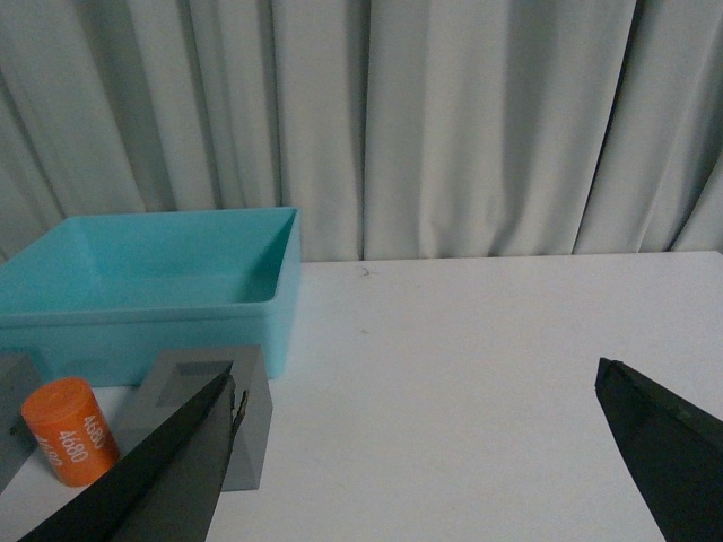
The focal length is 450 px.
Question: Is the point at (41,341) nearer the camera than the point at (331,129), or is it the reverse?
Answer: the point at (41,341)

Question: Is the point at (434,149) nearer the camera than the point at (462,353), or is it the reverse?
Answer: the point at (462,353)

Question: Is the point at (173,333) nearer the camera than the point at (460,482), or is it the reverse?
Answer: the point at (460,482)

Question: The point at (434,149) from the point at (293,500), distance?
Answer: 17.5 in

